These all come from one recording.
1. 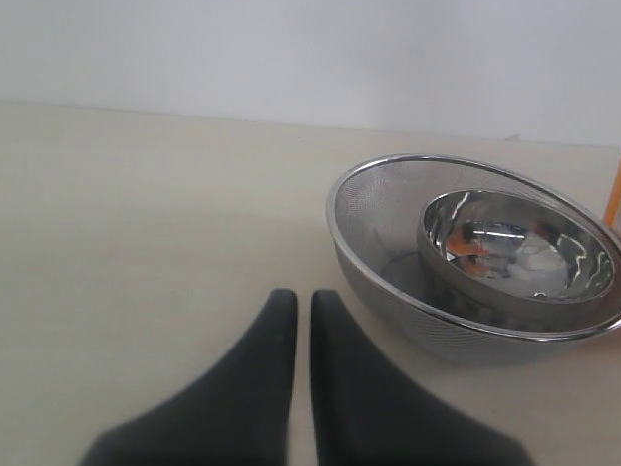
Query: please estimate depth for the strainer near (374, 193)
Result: 44.0 cm
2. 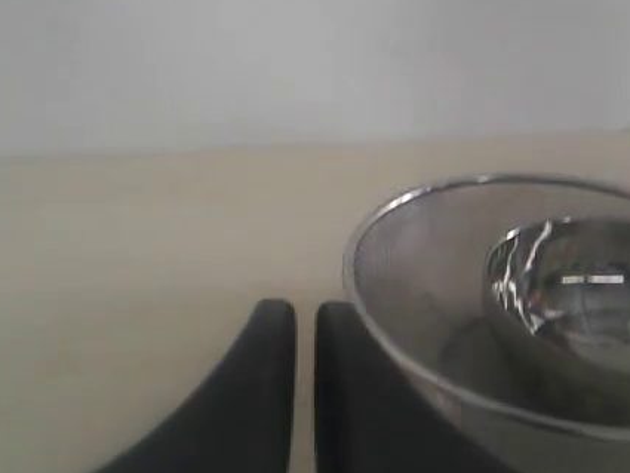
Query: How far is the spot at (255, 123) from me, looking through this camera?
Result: 70.8 cm
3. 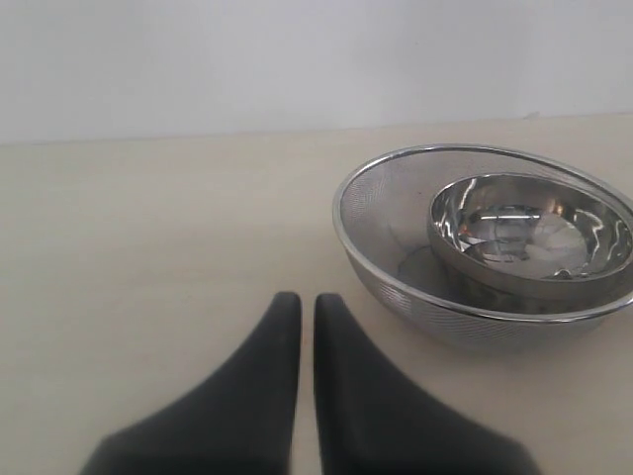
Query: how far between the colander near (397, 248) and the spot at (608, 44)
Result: 45.0 cm
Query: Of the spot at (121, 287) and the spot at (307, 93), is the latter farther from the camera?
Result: Yes
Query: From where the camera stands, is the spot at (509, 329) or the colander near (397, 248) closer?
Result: The spot at (509, 329)
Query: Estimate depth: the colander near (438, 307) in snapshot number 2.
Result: 45.4 cm
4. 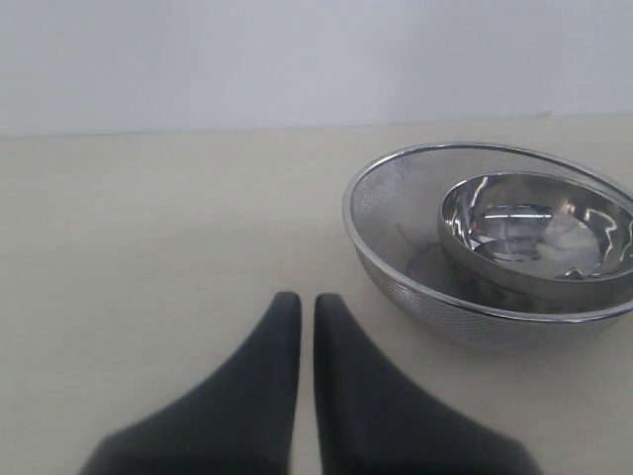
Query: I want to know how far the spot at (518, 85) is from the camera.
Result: 67.2 cm
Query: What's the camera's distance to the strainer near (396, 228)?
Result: 43.2 cm
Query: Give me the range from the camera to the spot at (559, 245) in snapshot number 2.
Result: 41.2 cm
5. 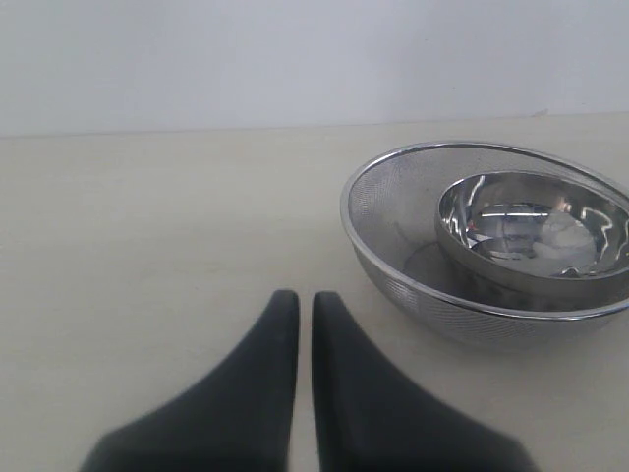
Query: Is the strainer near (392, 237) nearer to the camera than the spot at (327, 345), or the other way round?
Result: The spot at (327, 345)
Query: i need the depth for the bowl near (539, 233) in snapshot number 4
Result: 38.6 cm
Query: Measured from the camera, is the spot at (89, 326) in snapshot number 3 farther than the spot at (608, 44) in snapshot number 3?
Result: No
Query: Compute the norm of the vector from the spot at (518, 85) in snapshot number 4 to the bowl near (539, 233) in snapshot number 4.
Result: 35.9 cm
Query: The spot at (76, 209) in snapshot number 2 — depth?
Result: 62.0 cm
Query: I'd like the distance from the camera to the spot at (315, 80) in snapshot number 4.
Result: 66.4 cm
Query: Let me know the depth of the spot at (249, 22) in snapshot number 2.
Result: 65.1 cm
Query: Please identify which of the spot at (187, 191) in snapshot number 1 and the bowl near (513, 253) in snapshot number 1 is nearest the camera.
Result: The bowl near (513, 253) in snapshot number 1
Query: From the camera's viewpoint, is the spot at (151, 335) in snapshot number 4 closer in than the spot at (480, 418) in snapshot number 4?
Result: No
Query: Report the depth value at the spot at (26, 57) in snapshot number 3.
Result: 63.4 cm
